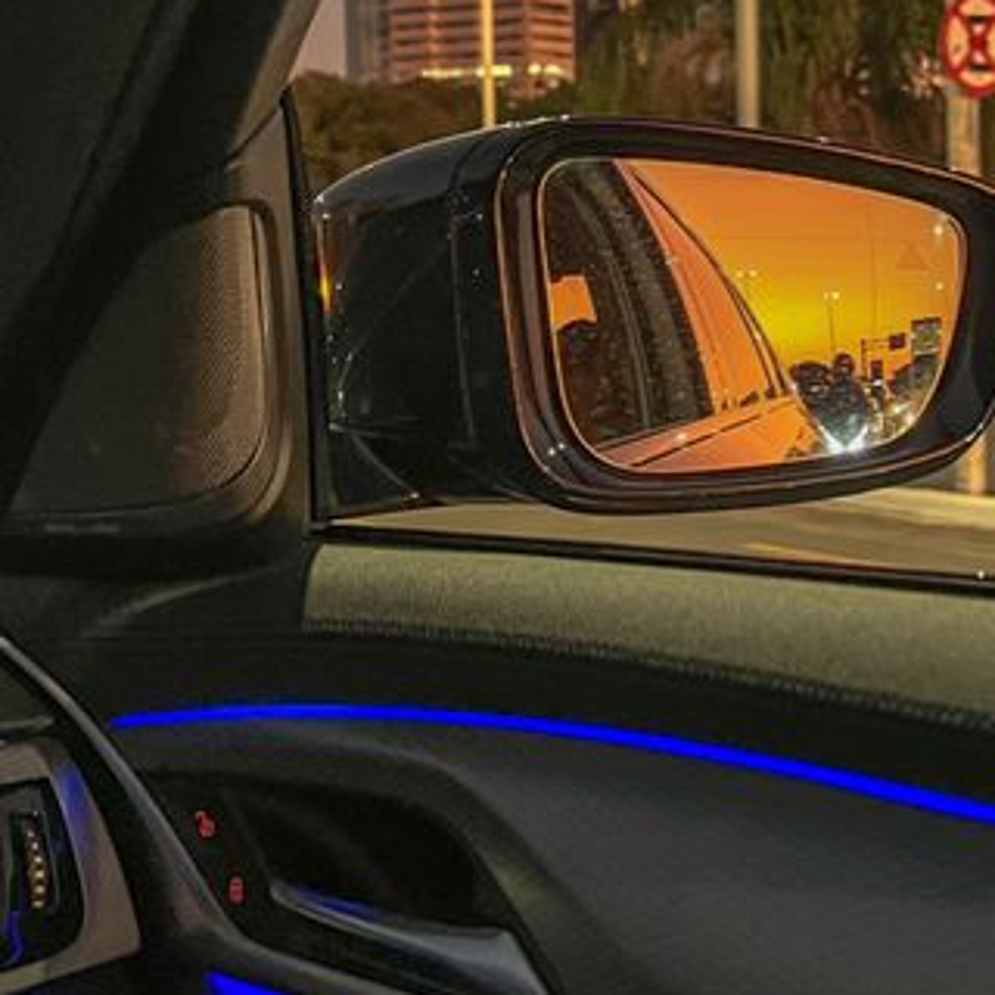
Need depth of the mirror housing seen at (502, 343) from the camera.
about 114.4 centimetres
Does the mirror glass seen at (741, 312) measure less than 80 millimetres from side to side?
no
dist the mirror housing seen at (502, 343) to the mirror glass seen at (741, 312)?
about 11.2 centimetres
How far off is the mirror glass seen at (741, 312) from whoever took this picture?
about 121.9 centimetres
